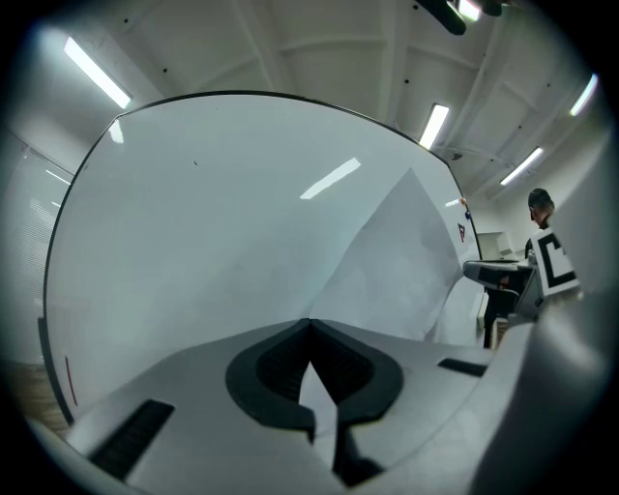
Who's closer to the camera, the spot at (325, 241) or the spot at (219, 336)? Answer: The spot at (219, 336).
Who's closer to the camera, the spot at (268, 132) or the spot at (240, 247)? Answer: The spot at (240, 247).
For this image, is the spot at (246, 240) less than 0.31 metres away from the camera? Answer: Yes.
